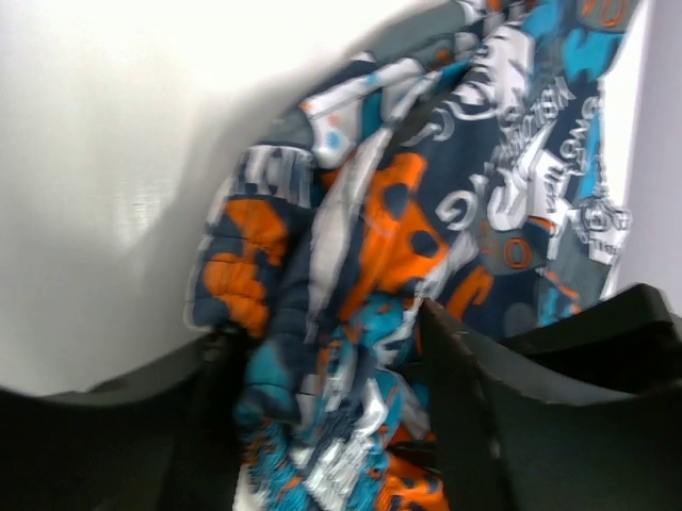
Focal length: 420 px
[INFO] camera-nearest of the surface at column 198, row 438 and the surface at column 312, row 358: the surface at column 198, row 438
[INFO] distance the surface at column 376, row 100 to the surface at column 312, row 358: 9.7 centimetres
[INFO] the surface at column 233, row 224 depth value: 11.9 centimetres
[INFO] the surface at column 385, row 303 camera depth: 12.3 centimetres
[INFO] camera depth of the surface at column 376, row 100: 15.3 centimetres
[INFO] closer one (the surface at column 429, row 112, the surface at column 309, row 490): the surface at column 309, row 490
[INFO] the surface at column 385, row 303 to the surface at column 309, row 490 straight line: 6.0 centimetres
